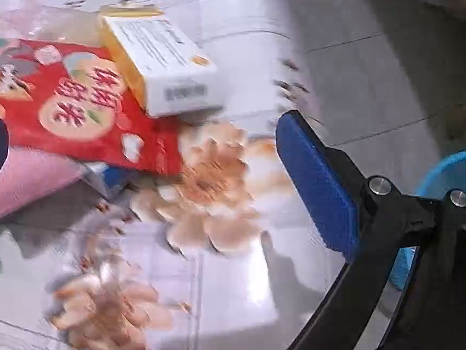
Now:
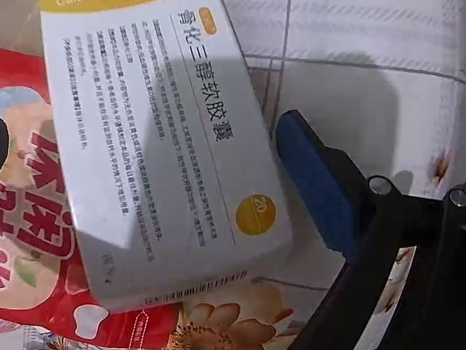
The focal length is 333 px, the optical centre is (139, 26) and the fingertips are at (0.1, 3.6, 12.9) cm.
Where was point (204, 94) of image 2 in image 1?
[172, 37]
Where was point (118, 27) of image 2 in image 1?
[137, 21]
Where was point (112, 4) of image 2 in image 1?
[133, 16]
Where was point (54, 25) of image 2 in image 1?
[111, 19]
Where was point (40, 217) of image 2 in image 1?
[101, 95]
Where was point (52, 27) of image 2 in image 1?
[111, 19]
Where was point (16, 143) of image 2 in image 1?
[85, 71]
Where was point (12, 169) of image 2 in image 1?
[84, 79]
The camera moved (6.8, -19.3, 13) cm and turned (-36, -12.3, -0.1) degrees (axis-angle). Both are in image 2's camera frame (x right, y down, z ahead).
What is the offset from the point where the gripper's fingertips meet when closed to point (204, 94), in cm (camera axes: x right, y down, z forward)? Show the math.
Match in image 1: (172, 37)
Lens distortion: small
Corrected for the turn = (172, 37) rotated by (36, 12.3, 0.1) degrees = (265, -207)
Disparity in y = -207 - 94 = -301 px
Pixels from centre = -207 - 26 = -233 px
Depth = (focal length * move down - pixels from centre * move ahead) / disparity = (333 * (-19.3) - (-233) * 13) / (-301) = (-6426.9 - (-3029)) / (-301) = -3397.9 / (-301) = 11.3 cm
Right of the camera = (x - centre x) * depth / focal length = (204 - 139) * 11.3 / 333 = 2.2 cm
Down from the camera = (y - centre y) * depth / focal length = (94 - 26) * 11.3 / 333 = 2.3 cm
From the fingertips = (right, down, depth) - fingertips = (2.2, 2.3, 11.3) - (0.1, 3.6, 12.9) = (2.1, -1.3, -1.6) cm
Between the fingers? maybe
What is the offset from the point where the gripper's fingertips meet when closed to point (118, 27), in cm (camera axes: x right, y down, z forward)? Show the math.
Match in image 1: (137, 21)
Lens distortion: small
Corrected for the turn = (137, 21) rotated by (36, 12.3, 0.1) degrees = (221, -228)
Disparity in y = -228 - 27 = -255 px
Pixels from centre = -228 - 26 = -254 px
Depth = (focal length * move down - pixels from centre * move ahead) / disparity = (333 * (-19.3) - (-254) * 13) / (-255) = (-6426.9 - (-3302)) / (-255) = -3124.9 / (-255) = 12.3 cm
Right of the camera = (x - centre x) * depth / focal length = (118 - 139) * 12.3 / 333 = -0.8 cm
Down from the camera = (y - centre y) * depth / focal length = (27 - 26) * 12.3 / 333 = 0.0 cm
From the fingertips = (right, down, depth) - fingertips = (-0.8, 0.0, 12.3) - (0.1, 3.6, 12.9) = (-0.9, -3.6, -0.6) cm
Between the fingers? no
